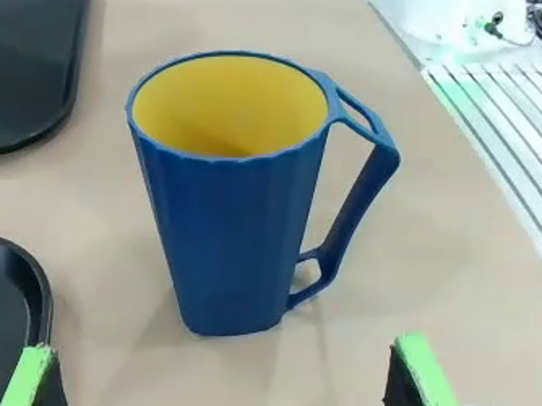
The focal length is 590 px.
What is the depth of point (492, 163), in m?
0.588
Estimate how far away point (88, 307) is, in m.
0.289
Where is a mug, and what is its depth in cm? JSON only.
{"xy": [245, 198], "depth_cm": 20.6}
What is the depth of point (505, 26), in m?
0.762
